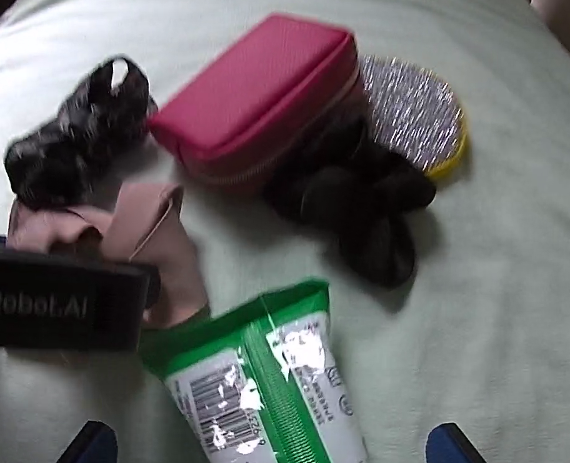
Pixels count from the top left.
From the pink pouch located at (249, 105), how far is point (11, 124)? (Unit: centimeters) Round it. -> Roughly 22cm in a straight line.
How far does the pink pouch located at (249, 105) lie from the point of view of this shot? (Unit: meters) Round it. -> Looks like 0.15m.
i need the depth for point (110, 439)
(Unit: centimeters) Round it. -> Approximately 9cm.
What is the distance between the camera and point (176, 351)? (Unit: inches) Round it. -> The depth is 5in.
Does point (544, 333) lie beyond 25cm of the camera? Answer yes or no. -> no
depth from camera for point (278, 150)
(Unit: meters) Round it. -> Maybe 0.16m.
